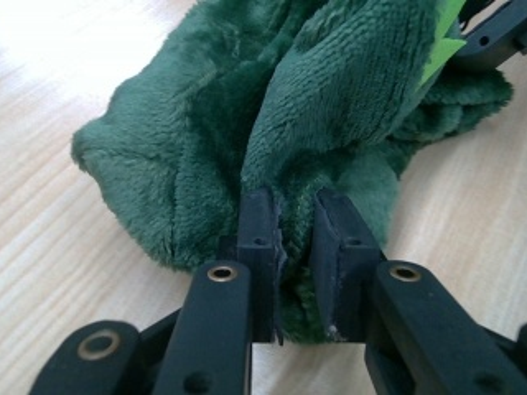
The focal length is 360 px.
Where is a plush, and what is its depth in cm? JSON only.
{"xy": [280, 101], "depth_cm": 8.9}
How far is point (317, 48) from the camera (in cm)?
8.5
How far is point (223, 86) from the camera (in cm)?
12.3
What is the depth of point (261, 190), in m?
0.094
